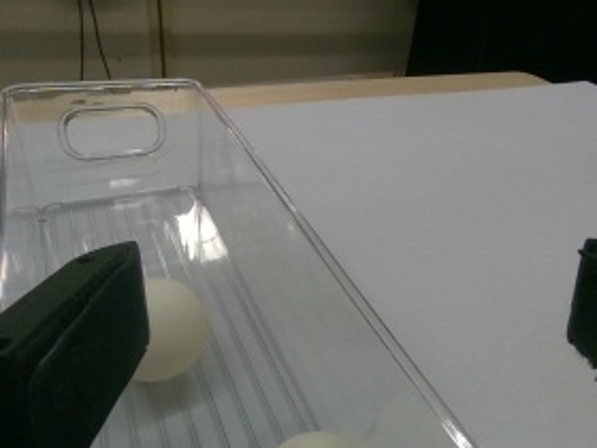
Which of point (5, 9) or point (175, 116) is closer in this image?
point (175, 116)

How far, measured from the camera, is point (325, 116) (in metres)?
0.431

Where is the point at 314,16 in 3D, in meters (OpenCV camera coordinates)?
(0.055, -0.709, 1.583)

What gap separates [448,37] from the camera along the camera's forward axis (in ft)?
4.519

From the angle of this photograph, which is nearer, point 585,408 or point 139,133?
point 585,408

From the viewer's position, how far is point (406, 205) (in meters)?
0.325

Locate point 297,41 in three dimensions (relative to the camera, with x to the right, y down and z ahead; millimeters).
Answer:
(-3, -629, 1606)

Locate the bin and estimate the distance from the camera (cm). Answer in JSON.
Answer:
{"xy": [116, 135], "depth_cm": 27.5}

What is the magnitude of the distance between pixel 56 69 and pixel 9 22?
0.489ft

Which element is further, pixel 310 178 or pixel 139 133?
pixel 310 178

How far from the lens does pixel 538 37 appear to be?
1165mm

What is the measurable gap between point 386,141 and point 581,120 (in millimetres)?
265

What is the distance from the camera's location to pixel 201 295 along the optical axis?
238mm

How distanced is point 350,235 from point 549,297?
0.121 meters

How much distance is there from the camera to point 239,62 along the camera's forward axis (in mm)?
1552

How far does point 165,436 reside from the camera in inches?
6.96

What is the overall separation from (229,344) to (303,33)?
1557 mm

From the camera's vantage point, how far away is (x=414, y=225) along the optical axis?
30.7 centimetres
